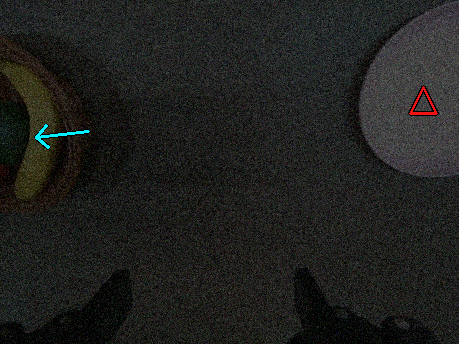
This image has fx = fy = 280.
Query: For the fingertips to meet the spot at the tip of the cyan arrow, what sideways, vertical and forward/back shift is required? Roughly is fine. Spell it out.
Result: left by twenty-five centimetres; up by eight centimetres; forward by twenty-two centimetres
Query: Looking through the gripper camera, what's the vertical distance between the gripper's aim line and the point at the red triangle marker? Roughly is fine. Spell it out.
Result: up by thirteen centimetres
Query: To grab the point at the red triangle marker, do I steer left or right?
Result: right
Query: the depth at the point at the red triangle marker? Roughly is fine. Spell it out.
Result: thirty-four centimetres
